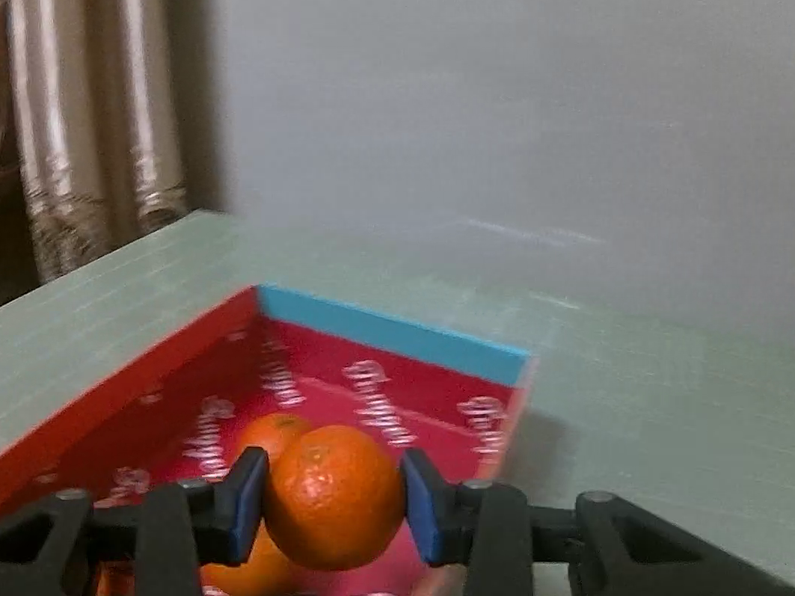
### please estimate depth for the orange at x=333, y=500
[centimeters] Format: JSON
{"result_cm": 11}

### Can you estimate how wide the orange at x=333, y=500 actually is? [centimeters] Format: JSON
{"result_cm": 3}

